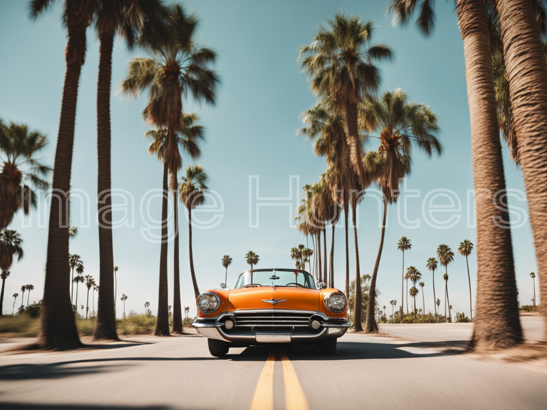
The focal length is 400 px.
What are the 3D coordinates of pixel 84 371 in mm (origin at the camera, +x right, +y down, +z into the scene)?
(-2324, 2052, 4954)

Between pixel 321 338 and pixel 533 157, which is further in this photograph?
pixel 533 157

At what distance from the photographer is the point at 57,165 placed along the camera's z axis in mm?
11061

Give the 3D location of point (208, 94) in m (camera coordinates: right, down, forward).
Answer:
(-3.49, -5.89, 21.48)

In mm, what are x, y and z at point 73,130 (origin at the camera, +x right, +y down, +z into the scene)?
(-5706, -2134, 11507)

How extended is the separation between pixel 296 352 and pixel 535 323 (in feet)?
86.8

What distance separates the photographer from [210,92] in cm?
2149

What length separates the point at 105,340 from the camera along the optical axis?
13015 mm

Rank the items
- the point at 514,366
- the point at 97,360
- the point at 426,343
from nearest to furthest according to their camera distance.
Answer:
the point at 514,366 < the point at 97,360 < the point at 426,343

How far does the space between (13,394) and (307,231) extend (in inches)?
1473

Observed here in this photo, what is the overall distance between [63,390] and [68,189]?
27.3ft

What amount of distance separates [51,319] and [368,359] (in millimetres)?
8186

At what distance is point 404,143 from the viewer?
22.8 metres

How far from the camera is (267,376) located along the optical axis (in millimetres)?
4316

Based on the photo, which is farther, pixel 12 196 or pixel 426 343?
pixel 12 196

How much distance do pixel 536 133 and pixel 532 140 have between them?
0.48ft

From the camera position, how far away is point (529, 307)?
170ft

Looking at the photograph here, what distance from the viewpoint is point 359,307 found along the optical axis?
76.8 ft

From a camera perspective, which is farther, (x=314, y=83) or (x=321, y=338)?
(x=314, y=83)

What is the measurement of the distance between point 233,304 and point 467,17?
25.8ft

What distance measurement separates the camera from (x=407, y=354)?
21.3 ft

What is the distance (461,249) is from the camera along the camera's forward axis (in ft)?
231

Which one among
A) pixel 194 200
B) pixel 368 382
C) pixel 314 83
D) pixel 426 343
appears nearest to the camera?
pixel 368 382
